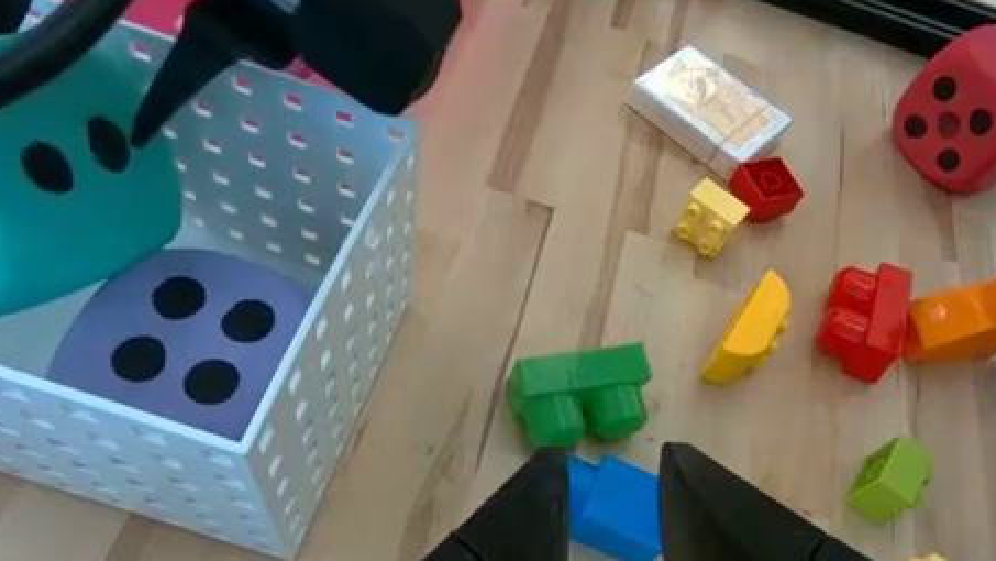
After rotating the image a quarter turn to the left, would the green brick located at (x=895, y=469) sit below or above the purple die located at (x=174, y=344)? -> Above.
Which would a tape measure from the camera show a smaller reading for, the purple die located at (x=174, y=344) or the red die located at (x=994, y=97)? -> The purple die.
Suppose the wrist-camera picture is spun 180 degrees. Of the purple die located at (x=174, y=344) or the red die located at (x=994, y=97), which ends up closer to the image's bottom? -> The red die.
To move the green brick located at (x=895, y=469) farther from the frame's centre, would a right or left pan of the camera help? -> Left.
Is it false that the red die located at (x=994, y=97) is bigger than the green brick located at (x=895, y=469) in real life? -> No.
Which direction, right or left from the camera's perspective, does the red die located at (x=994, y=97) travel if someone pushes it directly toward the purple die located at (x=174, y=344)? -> Left.
